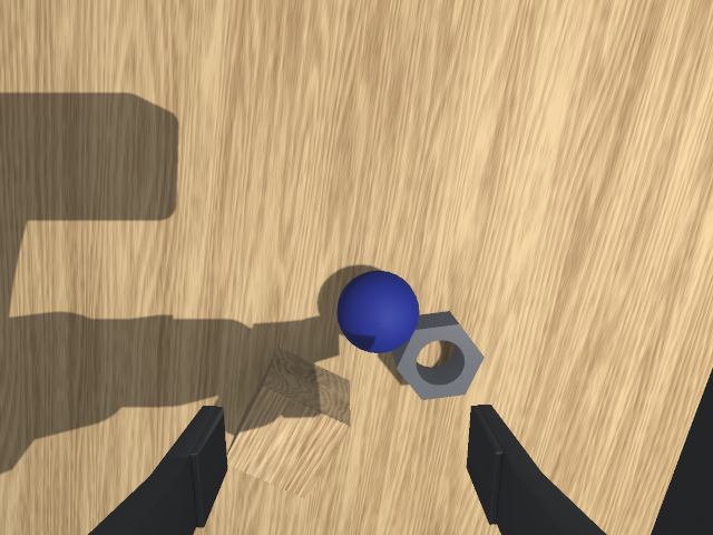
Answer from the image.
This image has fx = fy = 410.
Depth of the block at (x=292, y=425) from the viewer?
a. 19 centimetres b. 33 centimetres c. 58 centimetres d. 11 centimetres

a. 19 centimetres

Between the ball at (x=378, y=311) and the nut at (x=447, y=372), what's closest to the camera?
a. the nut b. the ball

b. the ball

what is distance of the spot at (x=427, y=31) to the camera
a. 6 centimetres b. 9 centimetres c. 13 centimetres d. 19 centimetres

d. 19 centimetres

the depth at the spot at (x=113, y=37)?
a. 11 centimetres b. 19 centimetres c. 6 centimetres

b. 19 centimetres

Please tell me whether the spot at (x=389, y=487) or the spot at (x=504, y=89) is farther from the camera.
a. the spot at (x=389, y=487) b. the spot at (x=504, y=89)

a. the spot at (x=389, y=487)

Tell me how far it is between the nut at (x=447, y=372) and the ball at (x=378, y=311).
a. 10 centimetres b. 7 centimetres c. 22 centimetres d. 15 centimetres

b. 7 centimetres

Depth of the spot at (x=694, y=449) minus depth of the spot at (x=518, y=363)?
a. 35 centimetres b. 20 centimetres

a. 35 centimetres

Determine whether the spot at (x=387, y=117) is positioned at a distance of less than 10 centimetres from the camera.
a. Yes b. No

b. No

